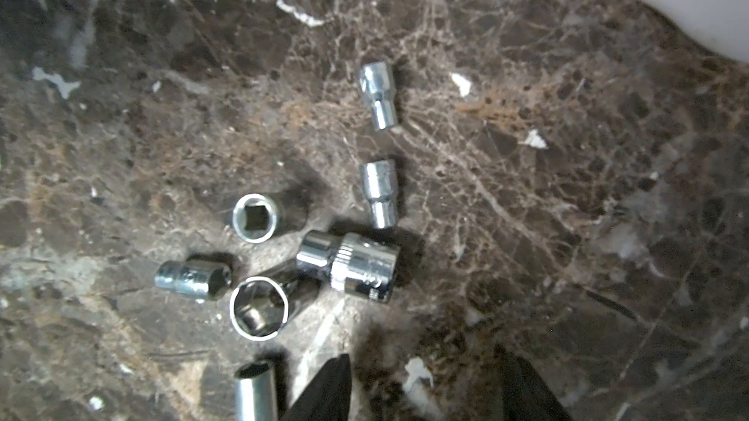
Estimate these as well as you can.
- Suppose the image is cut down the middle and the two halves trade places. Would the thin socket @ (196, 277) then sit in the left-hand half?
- No
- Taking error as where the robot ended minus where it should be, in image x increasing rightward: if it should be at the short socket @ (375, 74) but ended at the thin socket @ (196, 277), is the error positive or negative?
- Negative
